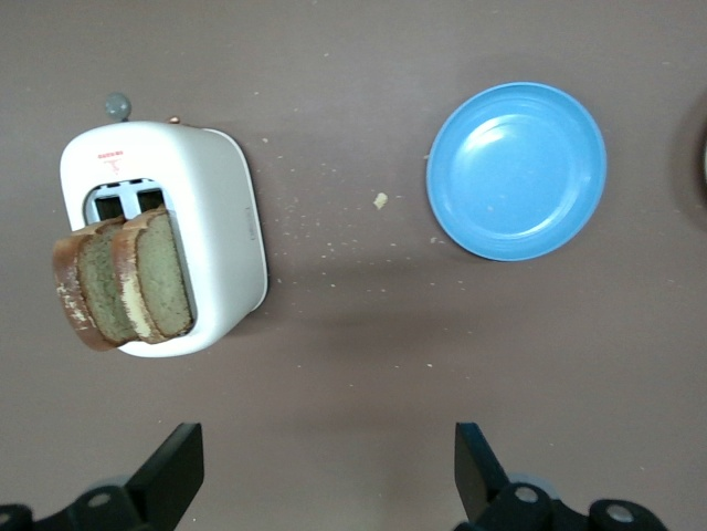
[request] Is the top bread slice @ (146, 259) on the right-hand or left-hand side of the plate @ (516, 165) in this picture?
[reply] Left
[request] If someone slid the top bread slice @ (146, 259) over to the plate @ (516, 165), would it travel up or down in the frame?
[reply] Up
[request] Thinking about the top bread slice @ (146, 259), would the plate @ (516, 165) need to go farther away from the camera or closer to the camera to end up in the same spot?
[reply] Closer
